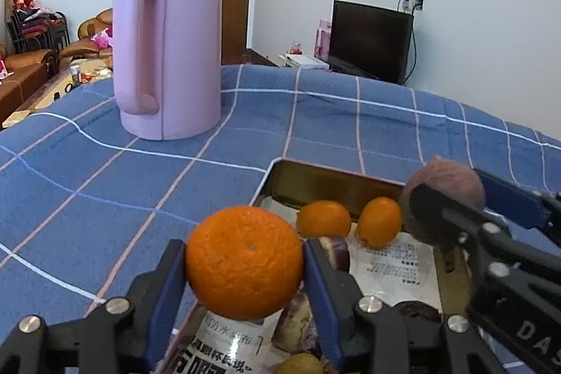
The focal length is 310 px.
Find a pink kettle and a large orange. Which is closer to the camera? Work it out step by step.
Pink kettle: pixel (167, 4), depth ≈ 27.6 cm
Large orange: pixel (242, 252), depth ≈ 10.1 cm
Comparison: 10.1 < 27.6
Answer: large orange
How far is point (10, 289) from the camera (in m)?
0.15
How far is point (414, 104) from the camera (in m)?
0.39
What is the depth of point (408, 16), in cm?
128.2
